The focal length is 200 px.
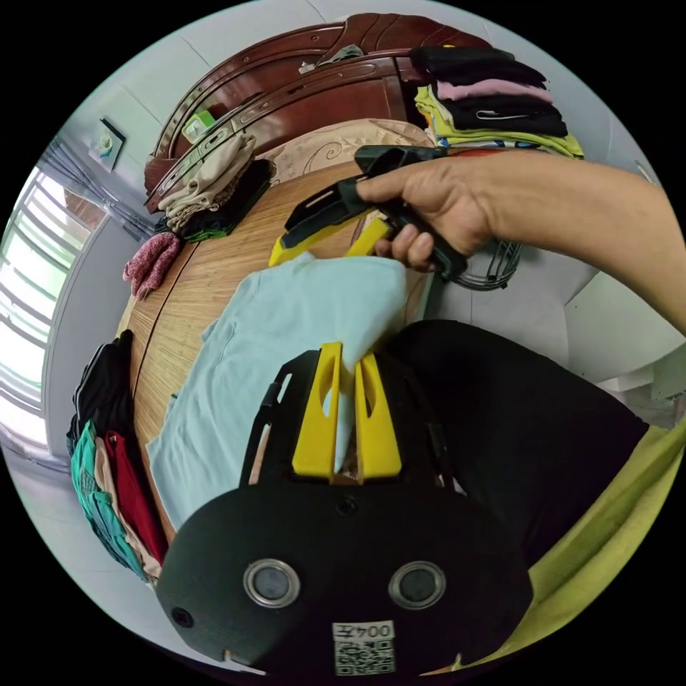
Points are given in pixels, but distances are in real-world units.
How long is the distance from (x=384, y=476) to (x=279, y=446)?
39 millimetres

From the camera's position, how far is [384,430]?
0.074m

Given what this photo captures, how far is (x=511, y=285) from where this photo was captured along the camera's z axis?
2.292 feet

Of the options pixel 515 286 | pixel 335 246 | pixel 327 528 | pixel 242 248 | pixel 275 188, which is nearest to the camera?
pixel 327 528

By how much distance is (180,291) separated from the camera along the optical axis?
543mm

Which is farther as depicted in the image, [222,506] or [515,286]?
[515,286]

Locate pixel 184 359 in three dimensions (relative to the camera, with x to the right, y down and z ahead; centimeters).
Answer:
(-40.5, 2.5, 41.4)

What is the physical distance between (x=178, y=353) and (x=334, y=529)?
1.961 ft

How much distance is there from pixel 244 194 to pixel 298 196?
9.51 inches

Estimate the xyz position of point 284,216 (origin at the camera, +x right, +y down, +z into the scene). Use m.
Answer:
(-0.157, -0.344, 0.446)

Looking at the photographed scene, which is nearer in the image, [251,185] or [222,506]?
[222,506]

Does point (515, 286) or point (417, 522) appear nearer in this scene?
point (417, 522)

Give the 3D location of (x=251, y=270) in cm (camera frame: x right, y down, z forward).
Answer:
(-21.5, -18.0, 41.3)

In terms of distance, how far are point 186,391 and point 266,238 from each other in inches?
15.82

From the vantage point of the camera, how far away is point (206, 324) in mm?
417

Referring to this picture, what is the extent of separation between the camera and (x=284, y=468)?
6.0 cm

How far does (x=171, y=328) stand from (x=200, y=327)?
0.638ft

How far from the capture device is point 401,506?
0.149ft

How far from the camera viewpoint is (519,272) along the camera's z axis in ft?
2.301

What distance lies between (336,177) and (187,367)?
0.626 m

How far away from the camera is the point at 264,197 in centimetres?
55.7

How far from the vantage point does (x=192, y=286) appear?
20.36 inches

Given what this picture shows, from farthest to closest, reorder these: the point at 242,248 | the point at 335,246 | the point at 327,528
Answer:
1. the point at 242,248
2. the point at 335,246
3. the point at 327,528
